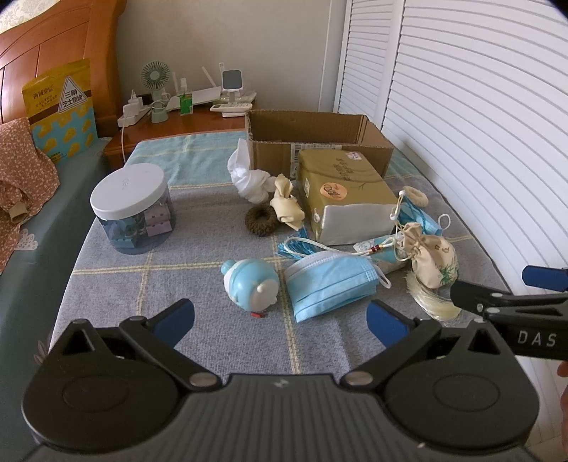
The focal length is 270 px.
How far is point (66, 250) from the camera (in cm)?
48.6
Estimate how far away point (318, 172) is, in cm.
30.4
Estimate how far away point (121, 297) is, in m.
0.237
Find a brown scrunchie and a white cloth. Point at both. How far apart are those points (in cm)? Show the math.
Brown scrunchie: at (261, 228), depth ≈ 30.1 cm
White cloth: at (253, 185), depth ≈ 32.1 cm
Offset in the image plane ≈ 5.5 cm
Depth offset = 32.1 - 30.1 = 2.0 cm
Total distance = √(offset in the image plane² + depth offset²) = √(5.5² + 2.0²) = 5.9 cm
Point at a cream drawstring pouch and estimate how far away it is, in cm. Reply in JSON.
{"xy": [432, 255], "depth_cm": 24.6}
